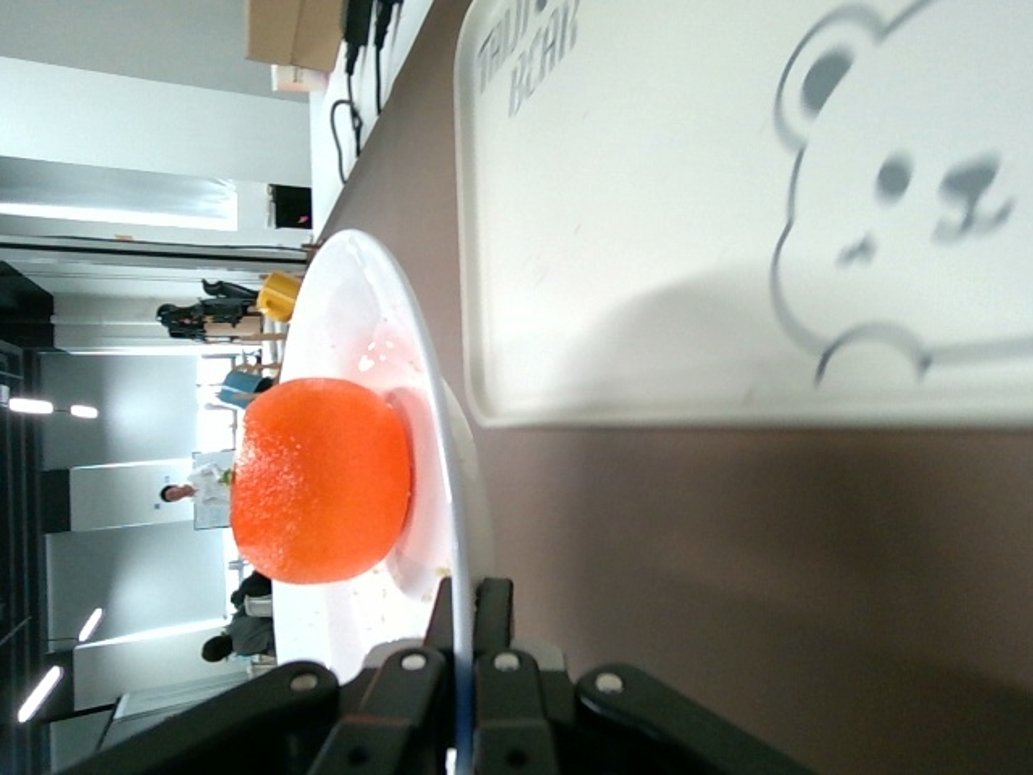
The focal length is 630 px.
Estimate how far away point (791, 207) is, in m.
0.185
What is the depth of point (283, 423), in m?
0.195
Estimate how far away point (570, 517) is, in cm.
32.0
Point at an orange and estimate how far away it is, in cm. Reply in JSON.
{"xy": [325, 460], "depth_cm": 19.4}
